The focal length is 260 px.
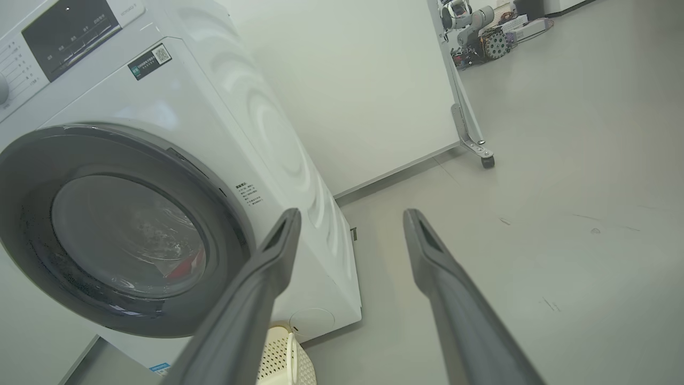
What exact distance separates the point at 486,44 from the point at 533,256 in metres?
2.052

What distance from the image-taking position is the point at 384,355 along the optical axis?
594 millimetres

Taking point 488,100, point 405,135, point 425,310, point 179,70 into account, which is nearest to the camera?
point 179,70

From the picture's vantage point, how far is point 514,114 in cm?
118.9

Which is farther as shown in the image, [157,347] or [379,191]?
[379,191]

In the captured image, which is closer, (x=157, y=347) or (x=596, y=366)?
(x=596, y=366)

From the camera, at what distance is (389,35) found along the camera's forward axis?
84.8cm

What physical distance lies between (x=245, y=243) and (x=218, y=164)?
0.463ft

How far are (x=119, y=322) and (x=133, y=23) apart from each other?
0.579m

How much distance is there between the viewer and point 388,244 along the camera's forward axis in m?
0.886

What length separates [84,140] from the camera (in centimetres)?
37.6

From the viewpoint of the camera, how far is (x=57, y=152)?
0.385 meters

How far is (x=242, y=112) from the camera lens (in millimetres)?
496

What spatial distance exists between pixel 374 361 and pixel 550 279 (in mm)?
424

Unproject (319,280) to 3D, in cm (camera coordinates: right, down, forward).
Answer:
(-4.8, 14.8, 58.5)

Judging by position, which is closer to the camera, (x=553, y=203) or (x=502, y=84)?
(x=553, y=203)

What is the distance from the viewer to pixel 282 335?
0.632 m

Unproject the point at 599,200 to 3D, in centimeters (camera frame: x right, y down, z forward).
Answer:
(65.6, -3.2, 64.9)

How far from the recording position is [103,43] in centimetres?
34.9

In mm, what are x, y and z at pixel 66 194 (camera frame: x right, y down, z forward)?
(-501, -34, 466)

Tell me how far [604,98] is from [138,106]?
147.5 cm

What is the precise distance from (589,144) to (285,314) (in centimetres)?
105.2

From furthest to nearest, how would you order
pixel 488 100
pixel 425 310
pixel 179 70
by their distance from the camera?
1. pixel 488 100
2. pixel 425 310
3. pixel 179 70
